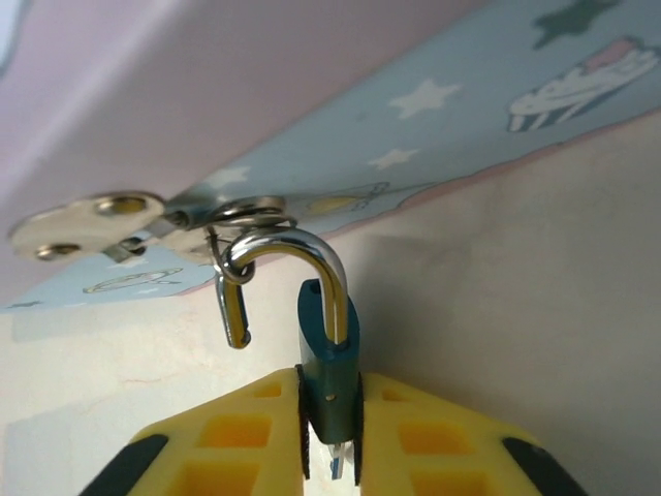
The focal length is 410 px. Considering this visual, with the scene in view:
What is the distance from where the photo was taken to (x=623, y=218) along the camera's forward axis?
0.069m

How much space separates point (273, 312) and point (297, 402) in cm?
4.3

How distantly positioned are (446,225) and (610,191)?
30 millimetres

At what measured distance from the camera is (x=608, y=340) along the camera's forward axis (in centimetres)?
7.0

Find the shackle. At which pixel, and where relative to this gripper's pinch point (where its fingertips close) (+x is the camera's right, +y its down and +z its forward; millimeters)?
(281, 243), offset (-9, -34, -30)

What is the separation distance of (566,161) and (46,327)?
0.789ft

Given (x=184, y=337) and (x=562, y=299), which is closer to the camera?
(x=562, y=299)

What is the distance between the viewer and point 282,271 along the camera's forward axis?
114 millimetres

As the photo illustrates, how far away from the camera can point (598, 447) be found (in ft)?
0.233

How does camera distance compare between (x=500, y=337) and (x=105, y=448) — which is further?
(x=105, y=448)

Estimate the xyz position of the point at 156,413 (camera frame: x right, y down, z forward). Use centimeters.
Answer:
(-6.4, 6.2, 15.0)

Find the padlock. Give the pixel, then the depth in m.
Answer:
(328, 378), 0.074 m

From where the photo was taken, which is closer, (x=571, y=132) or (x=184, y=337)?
(x=571, y=132)

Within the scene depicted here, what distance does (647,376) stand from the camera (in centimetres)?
6.7

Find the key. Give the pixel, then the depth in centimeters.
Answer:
(335, 462), 9.2 centimeters

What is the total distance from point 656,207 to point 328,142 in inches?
2.23

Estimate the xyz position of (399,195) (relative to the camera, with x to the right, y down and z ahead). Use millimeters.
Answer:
(14, -10, 80)

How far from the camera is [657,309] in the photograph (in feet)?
0.217

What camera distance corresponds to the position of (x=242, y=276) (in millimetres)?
68

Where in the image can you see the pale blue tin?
[497,93]

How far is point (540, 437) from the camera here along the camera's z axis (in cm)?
7.6
